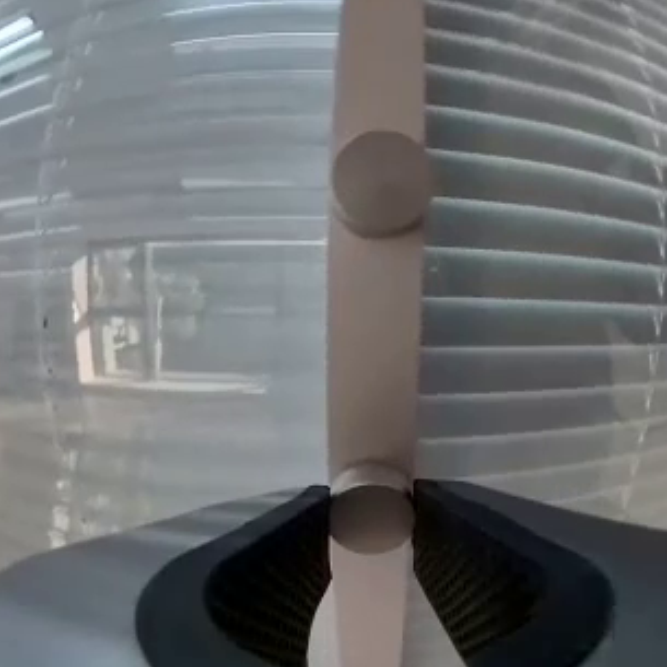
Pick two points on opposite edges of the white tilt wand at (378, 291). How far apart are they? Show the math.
Real size ~ 2.9 cm
Opposite edges: (328, 289), (420, 293)
Apparent size = sqrt((420 - 328)**2 + (293 - 289)**2) = 92 px
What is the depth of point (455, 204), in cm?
12.8
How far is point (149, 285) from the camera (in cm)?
12.0
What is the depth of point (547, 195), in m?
0.13
